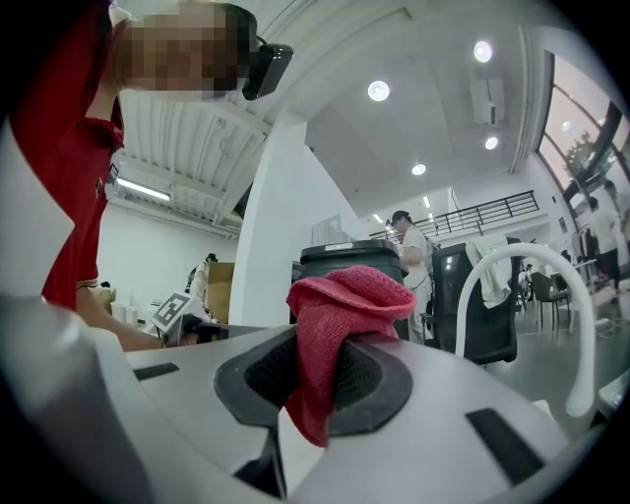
the cloth located at (x=339, y=305)-the point at (x=357, y=139) closer to camera: cloth located at (x=339, y=305)
depth reading for the black bin located at (x=349, y=261) (cm): 69
depth to the point at (x=333, y=280) (cm): 10
distant one of the point at (x=231, y=201), the point at (x=446, y=195): point at (x=446, y=195)
the point at (x=378, y=204) distance from lens (cm): 549
the point at (x=224, y=347) depth value (cm): 6
